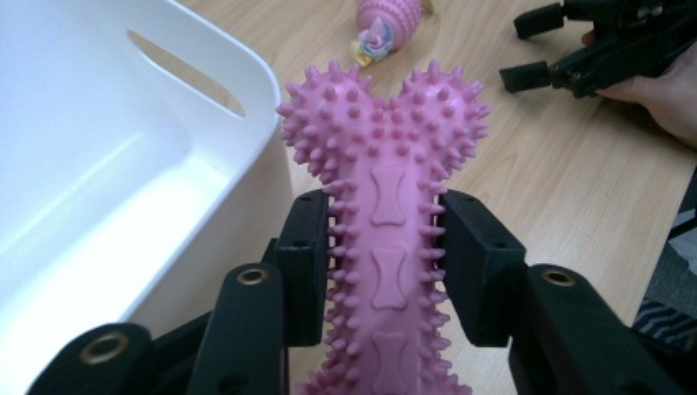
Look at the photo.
(1) How far into the scene is the white rectangular plastic bin at 124,165, counting from the camera? Report lengths in mm. Reply in plain English.
Solution: It's roughly 270 millimeters from the lens.
(2) Looking at this photo, is point 127,86 farther from the camera than point 291,241? (Y/N)
Solution: Y
(3) Say which is more distant from the camera: point 84,232 or point 503,329. Reply in plain English.
Solution: I'd go with point 84,232.
(4) From point 610,298, how far is the white rectangular plastic bin at 124,165? Report lengths in mm. Reply in plain English.
Solution: About 378 millimeters apart.
(5) Between point 313,216 and point 610,298, what's closest to the camera? Reply in plain English.
Solution: Point 313,216 sits closer.
(6) What's the z-distance of point 456,134 from the camera? Report lengths in mm. Reply in plain English.
Solution: Close to 86 millimeters.
(7) need distance point 84,232 to point 127,86
Report lengths in mm. Reply in plain English.
Solution: Approximately 108 millimeters.
